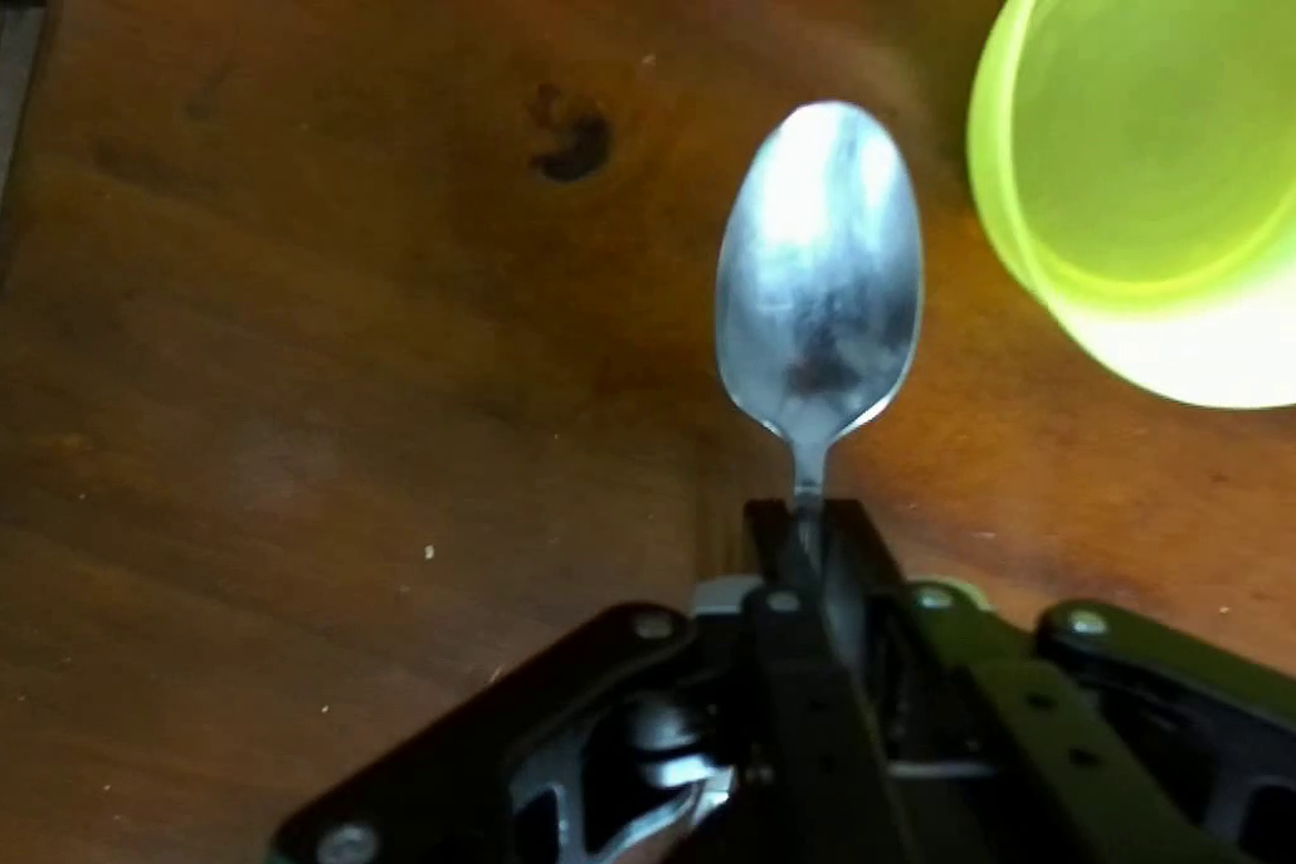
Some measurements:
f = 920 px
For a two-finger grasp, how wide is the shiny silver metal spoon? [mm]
35

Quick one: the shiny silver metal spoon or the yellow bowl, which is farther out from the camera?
yellow bowl

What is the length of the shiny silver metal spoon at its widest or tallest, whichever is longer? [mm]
69

